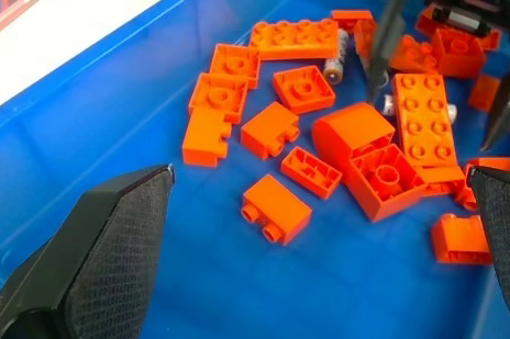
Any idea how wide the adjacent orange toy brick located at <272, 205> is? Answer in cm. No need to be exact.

2 cm or so.

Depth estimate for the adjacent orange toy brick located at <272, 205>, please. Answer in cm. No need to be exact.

I'd say 21 cm.

